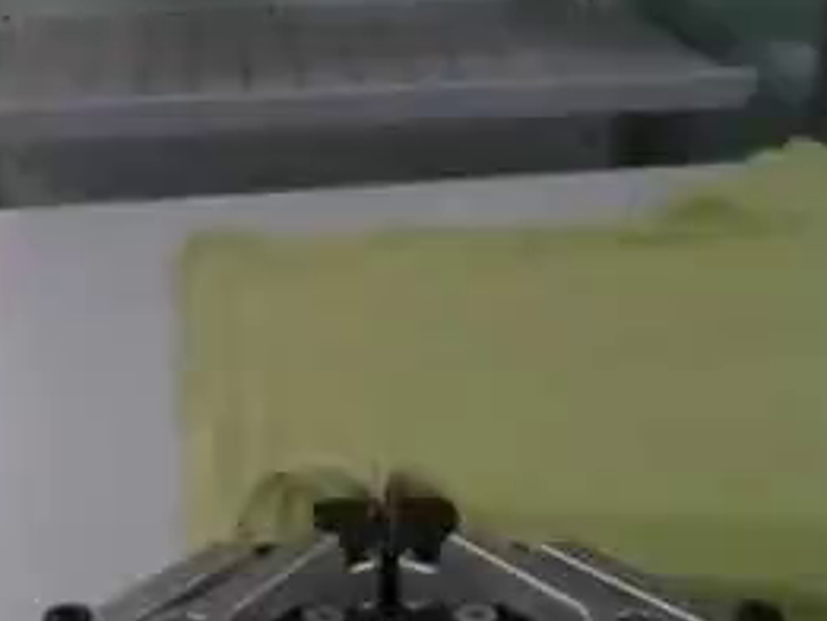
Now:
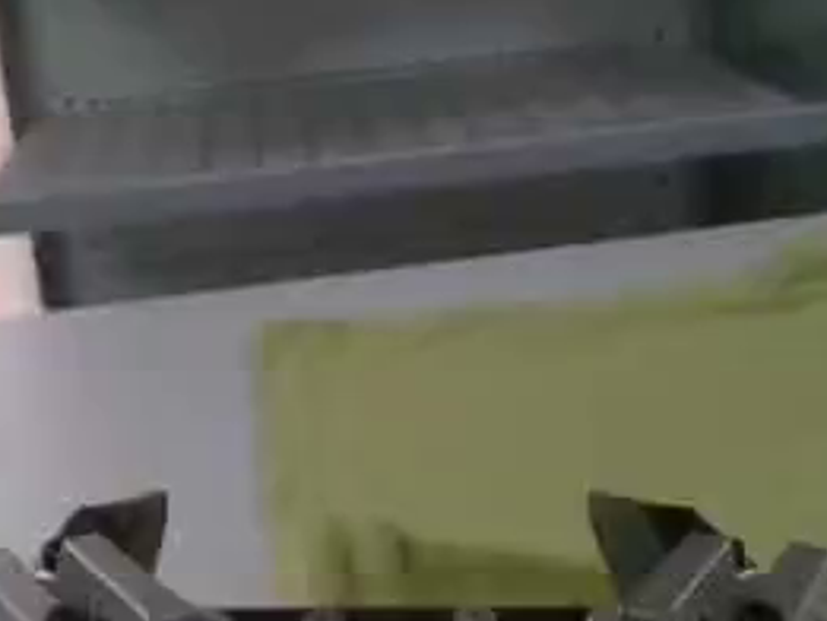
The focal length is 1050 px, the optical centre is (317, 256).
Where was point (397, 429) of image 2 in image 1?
[306, 332]
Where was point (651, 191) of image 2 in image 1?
[575, 147]
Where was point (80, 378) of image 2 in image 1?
[6, 274]
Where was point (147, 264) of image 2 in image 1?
[77, 188]
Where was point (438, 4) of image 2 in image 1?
out of view
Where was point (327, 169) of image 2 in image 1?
[261, 101]
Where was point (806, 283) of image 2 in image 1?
[697, 224]
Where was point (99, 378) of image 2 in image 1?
[25, 275]
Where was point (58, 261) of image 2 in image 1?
out of view
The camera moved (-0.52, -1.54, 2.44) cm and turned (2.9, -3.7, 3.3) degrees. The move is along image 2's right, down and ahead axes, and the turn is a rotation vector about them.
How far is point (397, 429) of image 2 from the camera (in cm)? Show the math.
Match in image 1: (306, 332)
Lens distortion: small
Without the rotation = (306, 332) rotated by (-2.9, 3.7, -3.3) degrees = (380, 384)
Shift in y = 384 - 429 = -45 px
Pixels from centre = 384 - 256 = 128 px
Depth = (focal length · move down - pixels from centre · move ahead) / shift = (1050 · (-1.54) - 128 · 2.44) / (-45) = (-1617 - 312.32) / (-45) = -1929.32 / (-45) = 42.9 cm
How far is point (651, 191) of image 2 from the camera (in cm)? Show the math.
Match in image 1: (575, 147)
Lens distortion: small
Without the rotation = (575, 147) rotated by (-2.9, 3.7, -3.3) degrees = (642, 182)
Shift in x = 642 - 651 = -9 px, too small to triangulate
Depth ≈ 144.0 cm
